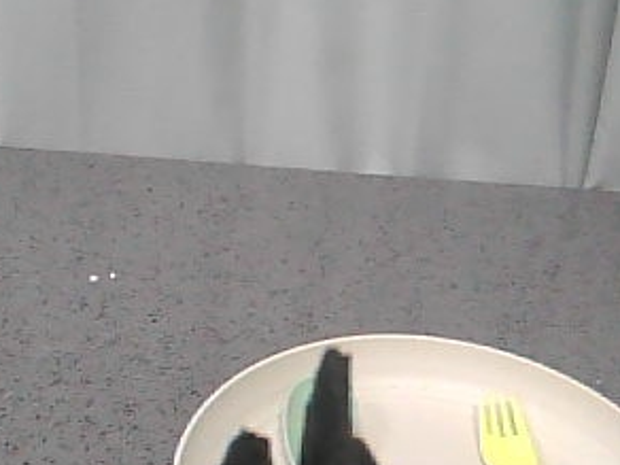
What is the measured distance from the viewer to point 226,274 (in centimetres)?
63.8

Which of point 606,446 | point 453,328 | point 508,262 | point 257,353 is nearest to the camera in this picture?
point 606,446

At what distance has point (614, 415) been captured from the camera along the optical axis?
1.605 ft

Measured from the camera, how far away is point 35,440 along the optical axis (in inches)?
19.21

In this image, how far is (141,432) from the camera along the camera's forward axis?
500mm

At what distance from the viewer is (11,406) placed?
0.51 meters

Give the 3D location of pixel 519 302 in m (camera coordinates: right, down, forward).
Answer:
(0.128, 0.043, 0.634)

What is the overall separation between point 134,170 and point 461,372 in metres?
0.33

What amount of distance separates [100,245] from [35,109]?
160 millimetres

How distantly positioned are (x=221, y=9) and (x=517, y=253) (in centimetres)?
26.4

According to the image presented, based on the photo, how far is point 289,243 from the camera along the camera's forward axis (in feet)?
2.23

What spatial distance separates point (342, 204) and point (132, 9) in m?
0.20

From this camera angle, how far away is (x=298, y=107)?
0.77 metres

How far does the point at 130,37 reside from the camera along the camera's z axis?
74.2 cm

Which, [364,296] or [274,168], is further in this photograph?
[274,168]

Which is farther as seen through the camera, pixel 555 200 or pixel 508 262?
pixel 555 200

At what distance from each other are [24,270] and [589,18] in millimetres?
419

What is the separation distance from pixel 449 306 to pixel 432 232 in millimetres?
97

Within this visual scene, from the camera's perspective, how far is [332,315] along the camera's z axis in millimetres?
606

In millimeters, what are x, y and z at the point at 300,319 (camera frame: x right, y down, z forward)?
(-6, 50, 599)

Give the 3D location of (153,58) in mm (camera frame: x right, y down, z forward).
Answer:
(-111, -124, 748)

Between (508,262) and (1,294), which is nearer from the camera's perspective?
(1,294)

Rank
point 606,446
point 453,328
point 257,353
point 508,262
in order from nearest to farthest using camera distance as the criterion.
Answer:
point 606,446
point 257,353
point 453,328
point 508,262
